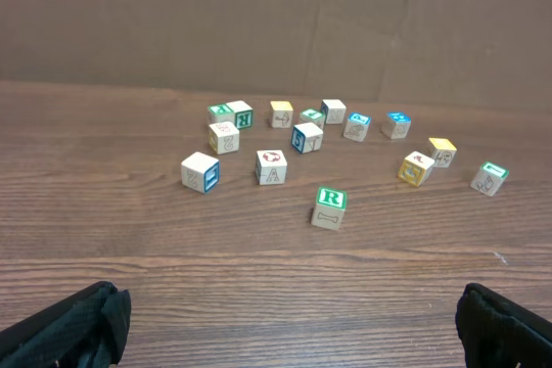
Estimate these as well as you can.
Operator: What depth does the camera see the pale football-picture cube at pixel (270, 163) at?
(1) 657 millimetres (2) 379 millimetres
Robot: (2) 379 millimetres
Operator: Is the gripper lined up with the pale football-picture cube at pixel (270, 163) to within 51 millimetres?
(1) Yes (2) No
Robot: (2) No
